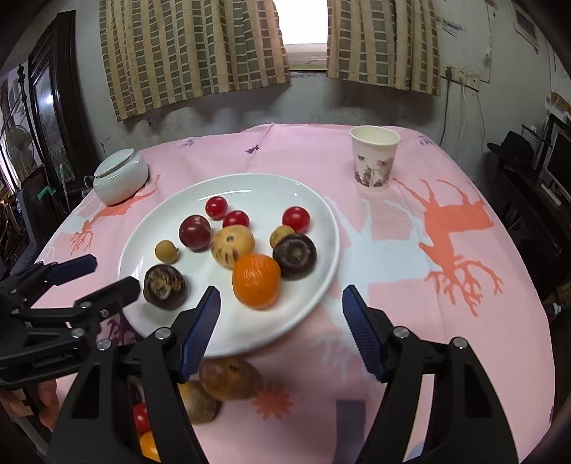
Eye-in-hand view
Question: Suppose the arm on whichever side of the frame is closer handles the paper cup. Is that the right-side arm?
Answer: Yes.

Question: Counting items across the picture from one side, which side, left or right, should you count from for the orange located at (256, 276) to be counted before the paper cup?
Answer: Left.

